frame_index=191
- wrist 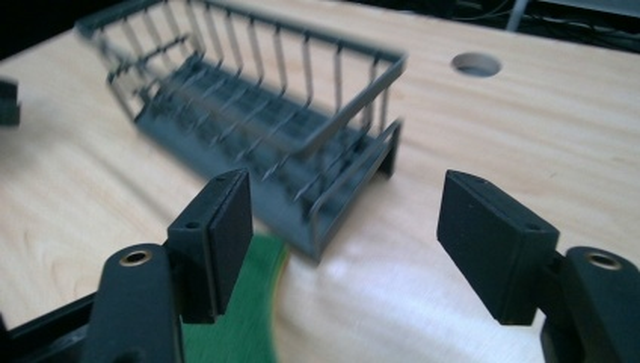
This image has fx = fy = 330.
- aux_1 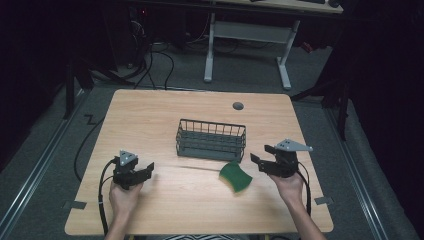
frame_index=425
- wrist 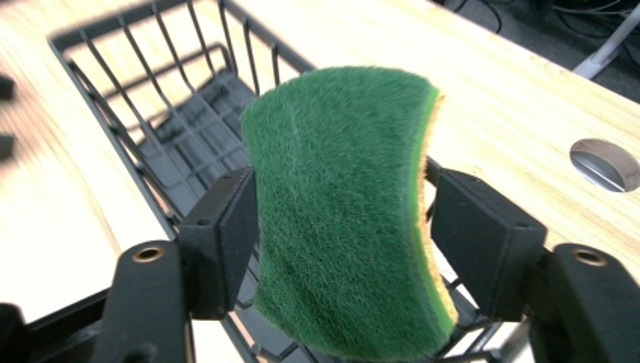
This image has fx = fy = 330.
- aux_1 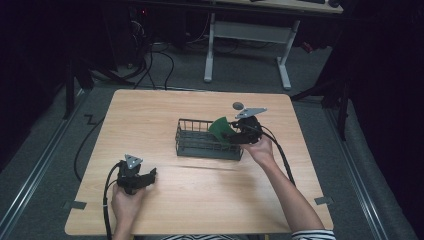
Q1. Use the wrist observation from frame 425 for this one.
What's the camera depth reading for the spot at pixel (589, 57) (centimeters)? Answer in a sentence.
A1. It's about 123.2 cm away.

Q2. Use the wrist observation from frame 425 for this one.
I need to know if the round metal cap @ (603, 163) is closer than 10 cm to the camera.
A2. No

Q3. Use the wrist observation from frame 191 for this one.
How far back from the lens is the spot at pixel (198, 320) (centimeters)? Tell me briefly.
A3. Approximately 7.3 cm.

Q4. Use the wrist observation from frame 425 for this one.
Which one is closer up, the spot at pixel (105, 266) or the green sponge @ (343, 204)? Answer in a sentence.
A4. Pretty sure it's the green sponge @ (343, 204).

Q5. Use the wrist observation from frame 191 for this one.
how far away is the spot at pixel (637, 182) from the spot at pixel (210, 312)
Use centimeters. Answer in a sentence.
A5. I get 30.4 cm.

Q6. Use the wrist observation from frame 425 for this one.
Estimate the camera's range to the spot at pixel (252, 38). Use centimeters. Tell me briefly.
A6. Somewhere near 32.8 cm.

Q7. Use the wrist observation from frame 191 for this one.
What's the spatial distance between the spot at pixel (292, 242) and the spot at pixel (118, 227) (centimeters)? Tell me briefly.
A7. Straight line: 13.9 cm.

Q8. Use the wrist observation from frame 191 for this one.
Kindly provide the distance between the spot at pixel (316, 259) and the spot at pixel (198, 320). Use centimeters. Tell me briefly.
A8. Roughly 14.4 cm.

